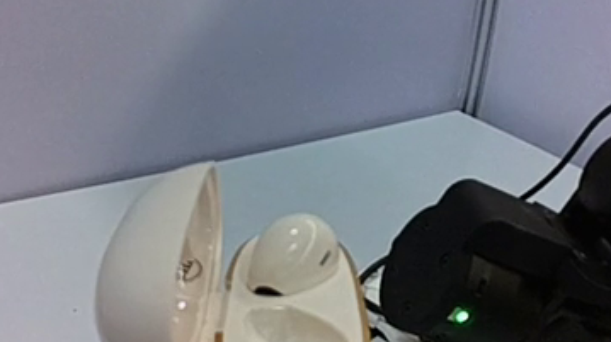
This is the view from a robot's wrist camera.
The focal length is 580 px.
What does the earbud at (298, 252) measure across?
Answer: 1.4 centimeters
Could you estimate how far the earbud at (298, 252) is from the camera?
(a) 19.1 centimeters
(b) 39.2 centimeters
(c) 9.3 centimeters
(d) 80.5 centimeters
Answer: c
